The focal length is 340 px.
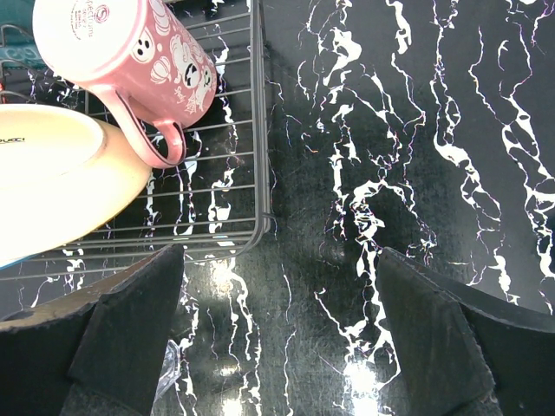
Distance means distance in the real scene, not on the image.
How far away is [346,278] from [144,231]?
0.675ft

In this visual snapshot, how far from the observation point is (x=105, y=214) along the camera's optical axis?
23.8cm

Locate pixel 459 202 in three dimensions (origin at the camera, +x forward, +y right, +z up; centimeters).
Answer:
(28.9, 15.2, 0.8)

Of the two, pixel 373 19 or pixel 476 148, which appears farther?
pixel 373 19

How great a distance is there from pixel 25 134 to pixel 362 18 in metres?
0.311

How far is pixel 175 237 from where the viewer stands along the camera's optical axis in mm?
337

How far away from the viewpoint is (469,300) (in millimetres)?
86

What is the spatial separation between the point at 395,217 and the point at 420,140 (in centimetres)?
7.2

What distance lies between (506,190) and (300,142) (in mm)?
182

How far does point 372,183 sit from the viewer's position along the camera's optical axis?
305 millimetres

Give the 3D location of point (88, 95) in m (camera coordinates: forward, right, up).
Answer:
(0.376, -0.215, 0.130)

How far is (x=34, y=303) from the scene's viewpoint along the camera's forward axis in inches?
14.31

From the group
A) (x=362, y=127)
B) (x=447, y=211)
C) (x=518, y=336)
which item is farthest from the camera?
(x=362, y=127)

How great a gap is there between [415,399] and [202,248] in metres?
0.255

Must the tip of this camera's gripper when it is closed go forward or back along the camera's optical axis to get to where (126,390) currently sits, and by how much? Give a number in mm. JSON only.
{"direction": "back", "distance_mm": 53}

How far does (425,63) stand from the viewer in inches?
12.04

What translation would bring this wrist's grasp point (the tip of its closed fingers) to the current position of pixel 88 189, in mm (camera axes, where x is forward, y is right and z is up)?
(86, -132, 35)

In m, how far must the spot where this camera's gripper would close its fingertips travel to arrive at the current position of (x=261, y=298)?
0.177

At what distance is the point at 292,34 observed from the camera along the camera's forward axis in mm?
334

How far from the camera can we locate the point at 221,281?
0.324 meters

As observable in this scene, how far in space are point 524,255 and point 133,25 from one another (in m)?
0.334

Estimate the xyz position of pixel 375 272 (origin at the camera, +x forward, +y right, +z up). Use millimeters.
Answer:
(297, 83, -53)

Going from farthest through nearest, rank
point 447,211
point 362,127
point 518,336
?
point 362,127 → point 447,211 → point 518,336

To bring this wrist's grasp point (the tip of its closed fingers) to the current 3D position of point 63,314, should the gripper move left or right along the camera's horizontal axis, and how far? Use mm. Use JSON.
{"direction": "left", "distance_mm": 48}

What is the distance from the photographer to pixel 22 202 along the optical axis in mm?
207

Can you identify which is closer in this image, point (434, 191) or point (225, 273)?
point (434, 191)
